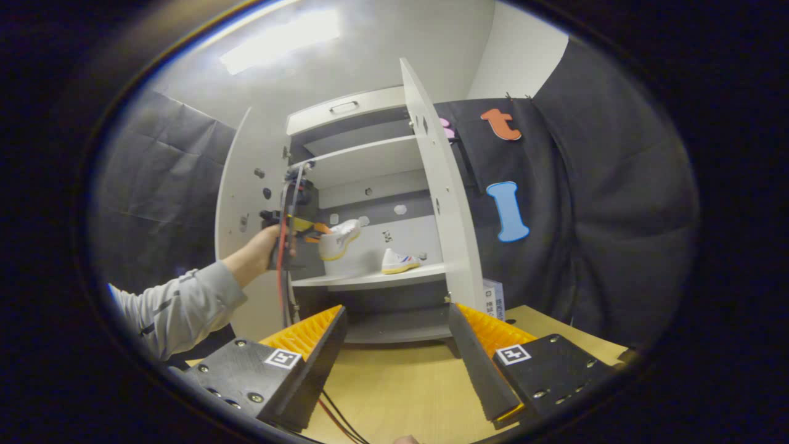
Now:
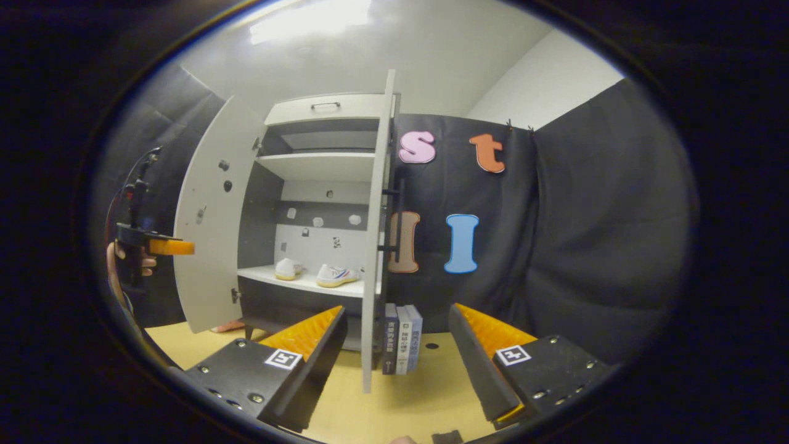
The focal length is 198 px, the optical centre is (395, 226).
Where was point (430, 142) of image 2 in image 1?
[446, 126]
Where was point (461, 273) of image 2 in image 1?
[517, 240]
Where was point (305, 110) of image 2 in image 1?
[324, 114]
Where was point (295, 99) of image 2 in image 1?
[309, 108]
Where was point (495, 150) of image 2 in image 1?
[507, 121]
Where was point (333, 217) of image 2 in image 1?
[378, 213]
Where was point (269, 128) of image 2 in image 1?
[292, 138]
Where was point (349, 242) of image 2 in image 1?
[399, 232]
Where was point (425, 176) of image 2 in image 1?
hidden
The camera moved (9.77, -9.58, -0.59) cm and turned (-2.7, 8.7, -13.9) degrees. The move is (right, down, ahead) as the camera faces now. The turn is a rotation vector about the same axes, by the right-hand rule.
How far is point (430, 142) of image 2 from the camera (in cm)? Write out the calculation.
In image 1: (446, 126)
Lens distortion: too large to triangulate
Depth ~ 95.6 cm
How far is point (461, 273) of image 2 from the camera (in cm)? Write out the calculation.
In image 1: (517, 240)
Lens distortion: too large to triangulate
Depth ~ 87.8 cm
